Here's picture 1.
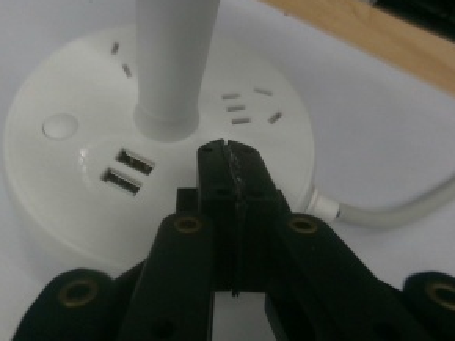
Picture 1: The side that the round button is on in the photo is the left.
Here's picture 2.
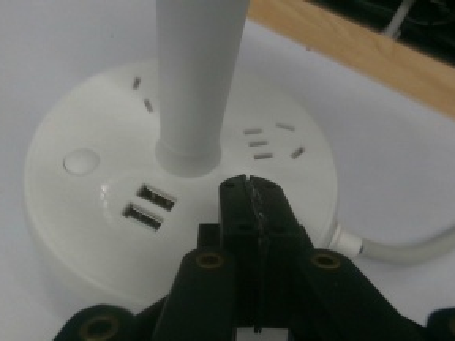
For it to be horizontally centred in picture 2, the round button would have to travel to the right.
